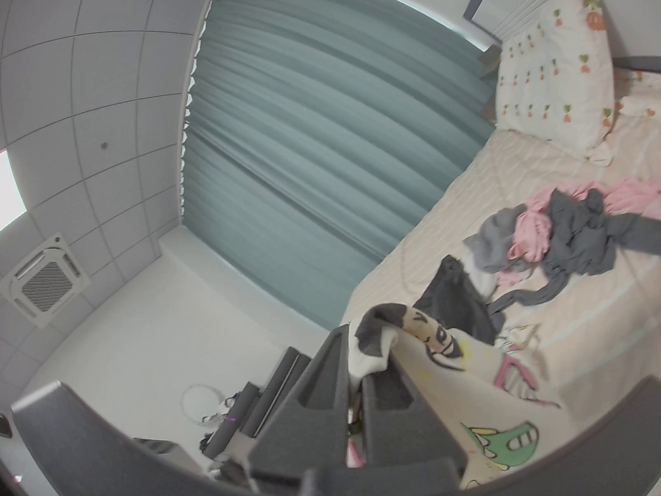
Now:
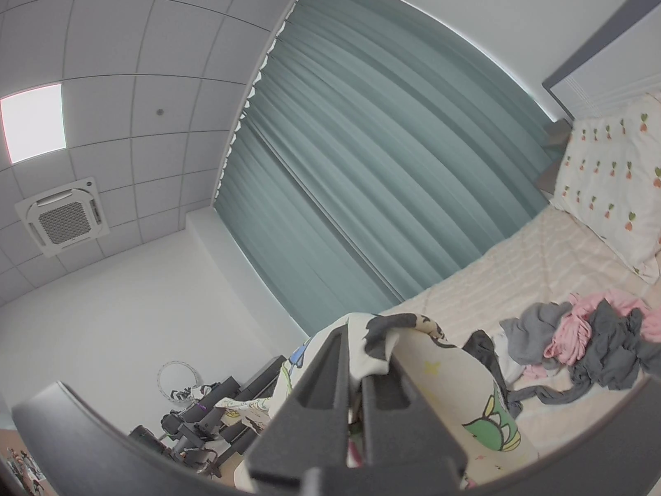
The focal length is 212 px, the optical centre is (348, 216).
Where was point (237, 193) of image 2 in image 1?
[202, 203]
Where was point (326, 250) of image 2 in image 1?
[301, 232]
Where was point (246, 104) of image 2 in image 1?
[186, 113]
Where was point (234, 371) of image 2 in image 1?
[250, 376]
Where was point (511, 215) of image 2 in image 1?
[464, 149]
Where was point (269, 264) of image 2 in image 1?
[252, 263]
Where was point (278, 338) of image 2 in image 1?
[281, 331]
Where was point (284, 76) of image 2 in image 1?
[216, 75]
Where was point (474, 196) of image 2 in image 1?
[424, 141]
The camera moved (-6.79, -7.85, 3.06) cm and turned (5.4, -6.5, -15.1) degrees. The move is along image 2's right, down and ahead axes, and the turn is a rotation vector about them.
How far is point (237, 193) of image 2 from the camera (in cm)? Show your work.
Match in image 1: (202, 203)
Lens distortion: too large to triangulate
Depth ~ 257.0 cm
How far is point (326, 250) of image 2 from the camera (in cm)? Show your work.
Match in image 1: (301, 232)
Lens distortion: small
Without the rotation = (301, 232) rotated by (-5.4, 6.5, 15.1) degrees = (320, 242)
Parallax in y = 242 - 250 = -8 px, too small to triangulate
Depth ~ 202.7 cm
